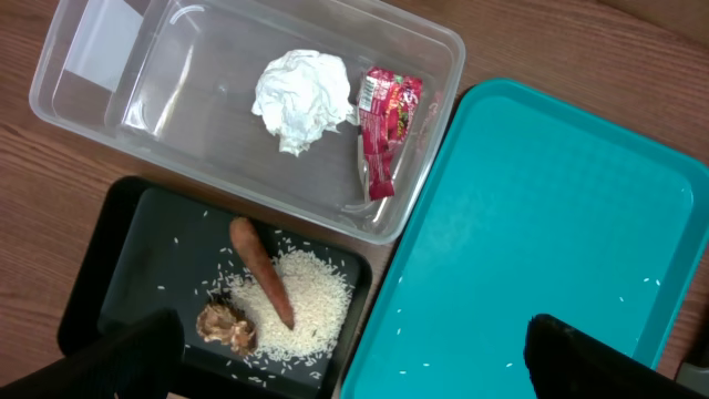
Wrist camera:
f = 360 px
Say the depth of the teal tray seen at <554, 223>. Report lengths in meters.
0.397 meters
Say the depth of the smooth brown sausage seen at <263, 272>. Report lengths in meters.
0.363 meters
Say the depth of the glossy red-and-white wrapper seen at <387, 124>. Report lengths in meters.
0.372 meters
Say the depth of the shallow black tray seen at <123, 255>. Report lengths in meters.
0.381 meters
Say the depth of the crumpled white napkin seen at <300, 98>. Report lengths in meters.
0.333 meters
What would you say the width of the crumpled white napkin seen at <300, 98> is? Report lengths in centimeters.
9.2 centimeters
